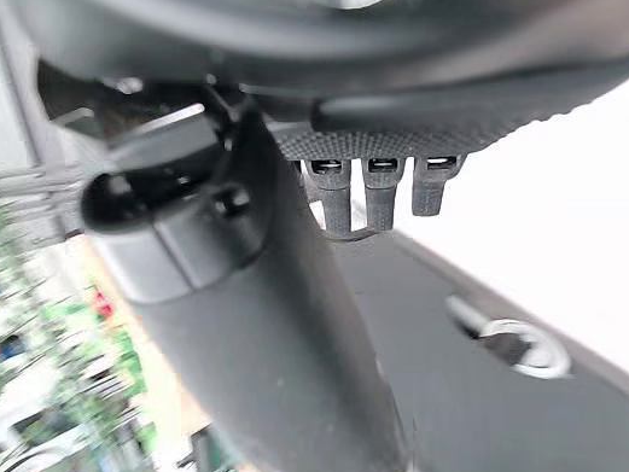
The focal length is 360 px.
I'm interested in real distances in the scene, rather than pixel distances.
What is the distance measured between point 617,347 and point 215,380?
69.2 centimetres

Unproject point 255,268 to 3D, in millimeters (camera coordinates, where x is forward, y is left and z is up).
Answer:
(62, 10, -6)

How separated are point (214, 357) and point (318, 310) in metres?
0.021

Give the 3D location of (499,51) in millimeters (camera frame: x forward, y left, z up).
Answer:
(50, -25, 25)

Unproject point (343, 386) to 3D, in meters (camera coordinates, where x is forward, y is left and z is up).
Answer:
(0.078, -0.006, -0.034)

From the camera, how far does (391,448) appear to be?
93mm

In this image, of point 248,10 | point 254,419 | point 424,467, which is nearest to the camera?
point 248,10

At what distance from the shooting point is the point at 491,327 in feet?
2.136

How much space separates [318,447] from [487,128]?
0.252 feet

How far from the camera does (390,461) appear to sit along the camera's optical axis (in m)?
0.093

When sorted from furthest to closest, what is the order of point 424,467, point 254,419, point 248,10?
point 424,467, point 254,419, point 248,10

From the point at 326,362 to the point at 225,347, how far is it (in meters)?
0.022

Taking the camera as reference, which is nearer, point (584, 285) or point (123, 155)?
point (123, 155)

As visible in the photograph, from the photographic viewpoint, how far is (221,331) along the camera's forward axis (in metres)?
0.064

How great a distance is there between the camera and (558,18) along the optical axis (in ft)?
0.153

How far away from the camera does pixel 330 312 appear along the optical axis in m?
0.075

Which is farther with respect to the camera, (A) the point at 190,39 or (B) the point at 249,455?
(B) the point at 249,455

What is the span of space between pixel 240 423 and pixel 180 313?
0.096 ft

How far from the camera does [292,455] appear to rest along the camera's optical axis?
0.257ft

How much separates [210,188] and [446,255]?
0.712 meters

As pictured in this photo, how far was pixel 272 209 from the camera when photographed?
6.3cm

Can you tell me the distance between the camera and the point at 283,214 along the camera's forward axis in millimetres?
65

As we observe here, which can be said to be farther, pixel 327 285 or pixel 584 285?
pixel 584 285
